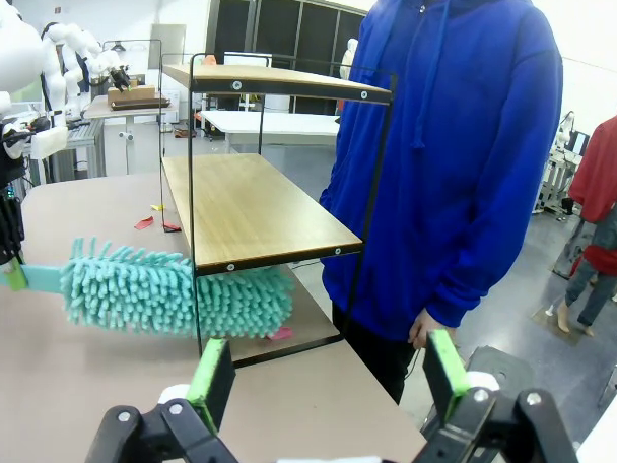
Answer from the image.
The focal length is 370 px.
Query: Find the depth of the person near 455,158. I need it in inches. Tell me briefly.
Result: About 18.4 inches from the camera.
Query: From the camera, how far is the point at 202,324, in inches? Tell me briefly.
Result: It's 16.3 inches away.
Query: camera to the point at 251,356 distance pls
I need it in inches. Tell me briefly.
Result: Around 17.9 inches.
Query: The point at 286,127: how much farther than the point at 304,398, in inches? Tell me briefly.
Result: Roughly 60.9 inches.
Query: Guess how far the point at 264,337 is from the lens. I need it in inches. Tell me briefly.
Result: 19.6 inches.
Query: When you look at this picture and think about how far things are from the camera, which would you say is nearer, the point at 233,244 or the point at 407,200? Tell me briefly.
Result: It's the point at 233,244.
